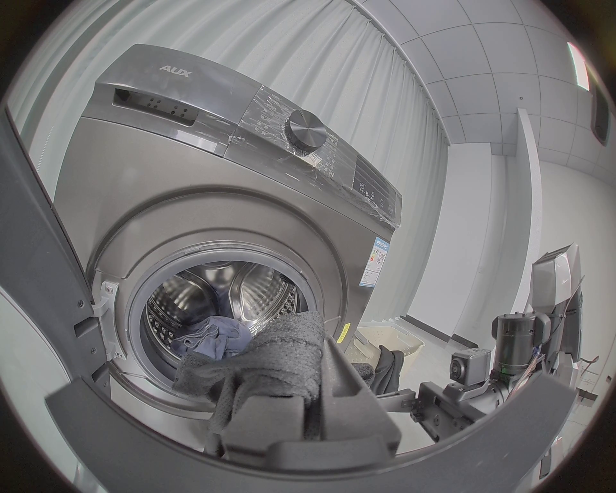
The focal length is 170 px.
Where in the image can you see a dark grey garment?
(282,360)

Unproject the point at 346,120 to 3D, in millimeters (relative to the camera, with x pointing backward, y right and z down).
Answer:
(-865, 240, -781)

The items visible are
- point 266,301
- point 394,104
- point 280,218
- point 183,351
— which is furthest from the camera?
point 394,104

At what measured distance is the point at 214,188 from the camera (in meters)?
0.168

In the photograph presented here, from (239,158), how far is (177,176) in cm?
7.2

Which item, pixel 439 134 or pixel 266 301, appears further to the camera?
pixel 439 134

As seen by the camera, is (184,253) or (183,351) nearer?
(184,253)

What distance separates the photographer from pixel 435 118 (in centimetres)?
161.6

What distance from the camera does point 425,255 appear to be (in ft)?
6.511

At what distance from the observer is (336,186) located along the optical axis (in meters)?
0.242

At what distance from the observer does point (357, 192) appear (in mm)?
262

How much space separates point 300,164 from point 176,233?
0.575ft

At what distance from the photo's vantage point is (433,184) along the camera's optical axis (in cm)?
174.4

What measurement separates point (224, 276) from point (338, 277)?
1.138 feet

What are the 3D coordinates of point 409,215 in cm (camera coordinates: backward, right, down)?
(-148.9, 101.2, -30.3)

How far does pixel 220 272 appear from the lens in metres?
0.457

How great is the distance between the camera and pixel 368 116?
948 mm

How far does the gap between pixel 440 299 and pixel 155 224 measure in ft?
8.742
